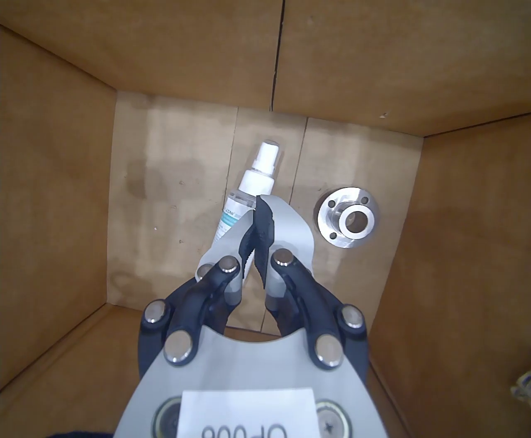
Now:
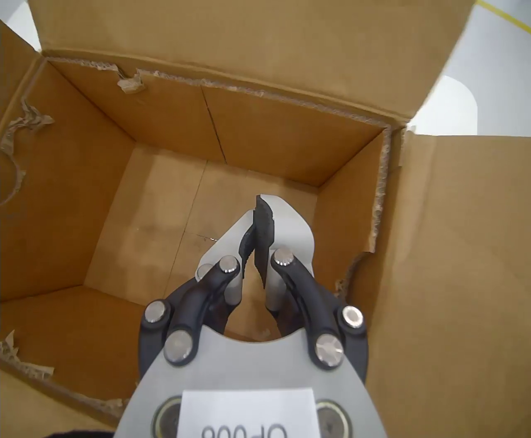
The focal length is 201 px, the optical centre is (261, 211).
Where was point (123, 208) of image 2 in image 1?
[125, 201]
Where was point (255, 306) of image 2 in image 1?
hidden
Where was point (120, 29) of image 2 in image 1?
out of view
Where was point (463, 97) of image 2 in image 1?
out of view
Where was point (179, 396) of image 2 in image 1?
on the gripper
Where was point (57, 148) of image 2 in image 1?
out of view
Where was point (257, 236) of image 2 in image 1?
on the gripper
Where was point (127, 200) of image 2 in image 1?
[126, 187]
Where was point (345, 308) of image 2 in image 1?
on the gripper
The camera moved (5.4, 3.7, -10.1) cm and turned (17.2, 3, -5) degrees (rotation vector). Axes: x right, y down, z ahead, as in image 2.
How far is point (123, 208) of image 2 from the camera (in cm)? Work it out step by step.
In image 1: (125, 201)
Lens distortion: small
Corrected for the turn = (125, 201) rotated by (-17.2, -3, 5) degrees = (105, 250)
Disparity in y = 250 - 208 = 42 px
Pixels from centre = 250 - 211 = 39 px
Depth = (focal length * move down - pixels from centre * move ahead) / disparity = (201 * 3.7 - 39 * (-10.1)) / 42 = (743.7 - (-393.9)) / 42 = 1137.6 / 42 = 27.1 cm
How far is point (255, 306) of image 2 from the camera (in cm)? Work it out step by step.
In image 1: hidden, so can't triangulate
Depth ≈ 26.2 cm
